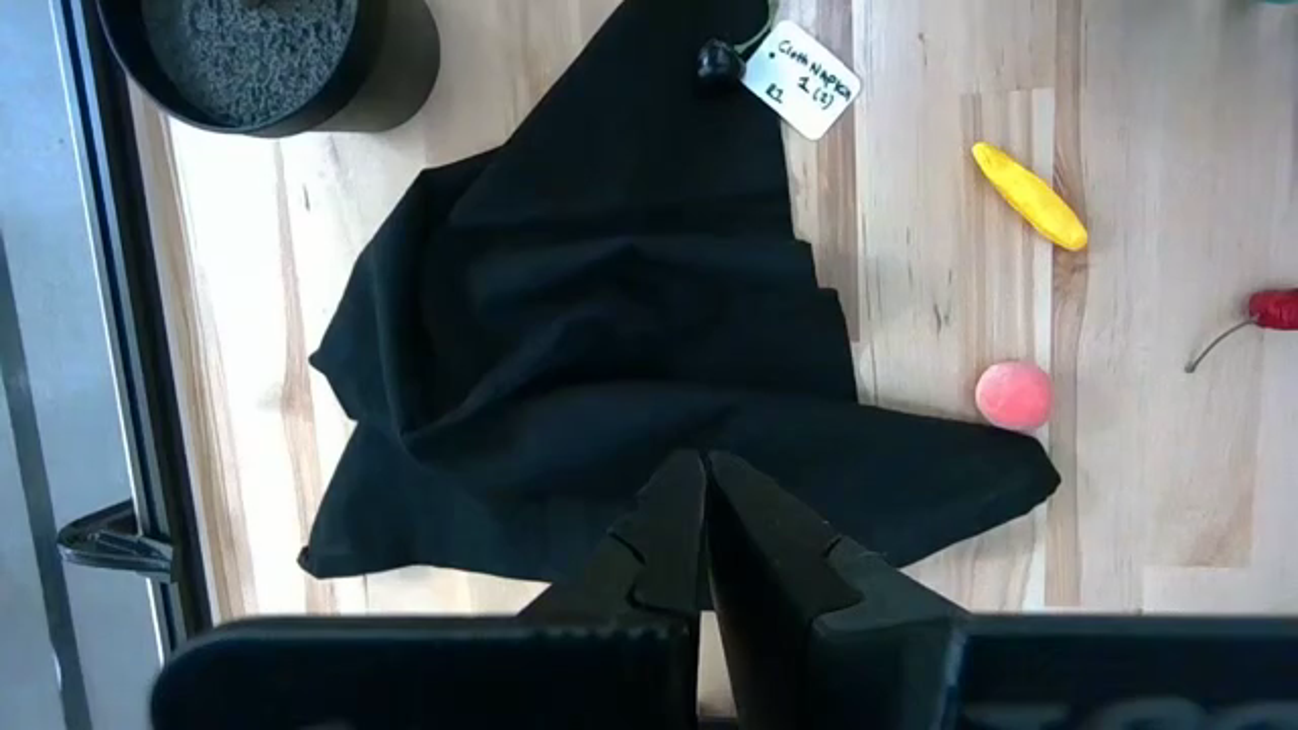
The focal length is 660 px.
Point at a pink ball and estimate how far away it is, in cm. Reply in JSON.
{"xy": [1011, 394], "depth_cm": 30.2}
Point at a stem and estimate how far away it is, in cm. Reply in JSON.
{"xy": [1191, 366], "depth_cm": 30.3}
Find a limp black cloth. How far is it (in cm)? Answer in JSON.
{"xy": [589, 325], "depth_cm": 32.2}
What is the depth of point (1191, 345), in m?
0.302
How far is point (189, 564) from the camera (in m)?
0.412
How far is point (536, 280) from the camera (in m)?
0.321
